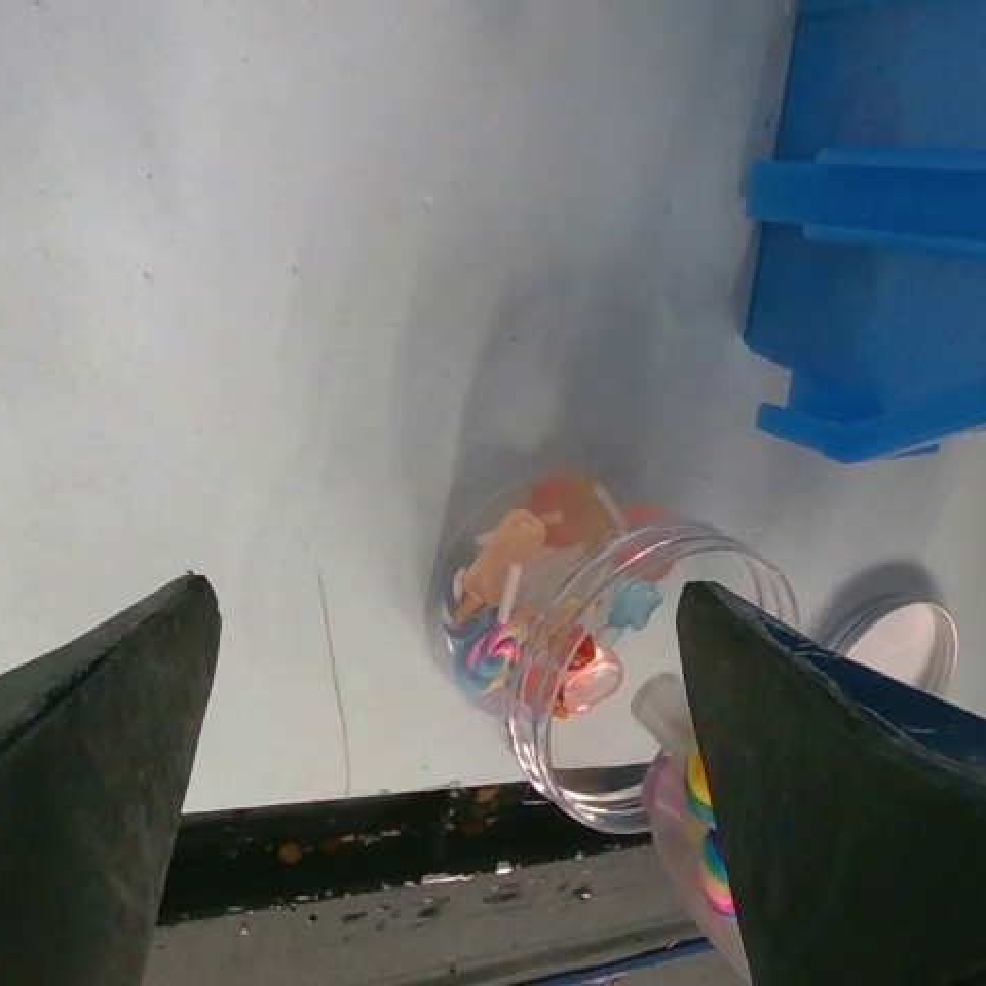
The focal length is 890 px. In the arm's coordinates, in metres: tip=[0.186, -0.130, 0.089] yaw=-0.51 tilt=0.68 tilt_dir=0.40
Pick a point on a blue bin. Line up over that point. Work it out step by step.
Blue bin: at (972, 200)
Going straight down, the gripper lands at: (292, 457)
Error right in the image ~ 0.133 m
Error up in the image ~ 0.062 m
Image right, in the arm's axes = (cos(yaw), sin(yaw)) = (cos(-0.51), sin(-0.51)) = (0.873, -0.488)
Image up, in the arm's axes = (-sin(yaw), cos(yaw)) = (0.488, 0.873)
Move = error right * image right + error up * image up = 0.133 * (0.873, -0.488) + 0.062 * (0.488, 0.873) = (0.146, -0.011) m
New position = tip + move = (0.186, -0.130) + (0.146, -0.011) = (0.332, -0.141) m
Distance to move = sqrt(0.146**2 + (-0.011)**2) = 0.146 m
Lined up before moving (within 0.02 m)? 0.146 >= 0.02, so no
